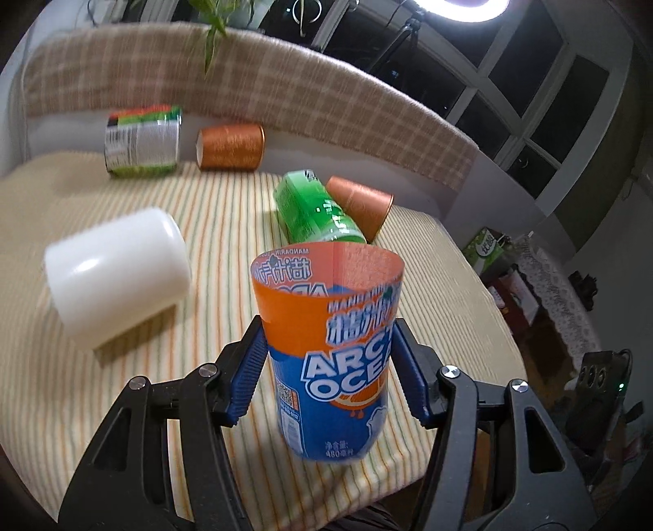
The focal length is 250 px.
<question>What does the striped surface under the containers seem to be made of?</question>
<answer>It looks like woven fabric.</answer>
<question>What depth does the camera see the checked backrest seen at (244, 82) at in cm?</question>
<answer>27.7</answer>
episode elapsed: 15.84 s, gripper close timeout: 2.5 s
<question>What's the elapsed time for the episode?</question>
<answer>The episode elapsed time is 15.84 s.</answer>
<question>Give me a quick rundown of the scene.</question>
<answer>A black two-jaw gripper is positioned around an orange and blue printed cup standing on a striped cushioned surface. Behind it are several containers lying on their sides, including a plain white one, a green can and two copper-colored cups. A plaid-covered backrest, dark windows and a bright light are in the background.</answer>
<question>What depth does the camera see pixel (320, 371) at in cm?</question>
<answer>8.8</answer>
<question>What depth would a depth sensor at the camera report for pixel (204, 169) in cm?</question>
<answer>30.5</answer>
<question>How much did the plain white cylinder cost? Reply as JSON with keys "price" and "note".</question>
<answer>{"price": null, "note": "can't tell the price from the photo"}</answer>
